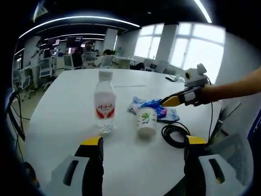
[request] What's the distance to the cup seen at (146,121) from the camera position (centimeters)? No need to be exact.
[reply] The distance between the lens and the cup seen at (146,121) is 24 centimeters.
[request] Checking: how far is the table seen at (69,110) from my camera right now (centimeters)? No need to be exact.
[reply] The camera sees the table seen at (69,110) at a depth of 30 centimeters.
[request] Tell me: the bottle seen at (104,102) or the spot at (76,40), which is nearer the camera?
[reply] Checking the bottle seen at (104,102) against the spot at (76,40), the one with less depth is the bottle seen at (104,102).
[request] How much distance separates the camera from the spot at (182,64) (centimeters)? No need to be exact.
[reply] From the lens, the spot at (182,64) is about 228 centimeters away.
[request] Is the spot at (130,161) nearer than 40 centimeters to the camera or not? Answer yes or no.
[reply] Yes.
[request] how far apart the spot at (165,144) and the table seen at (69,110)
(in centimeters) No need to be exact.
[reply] The distance of the spot at (165,144) from the table seen at (69,110) is about 38 centimeters.
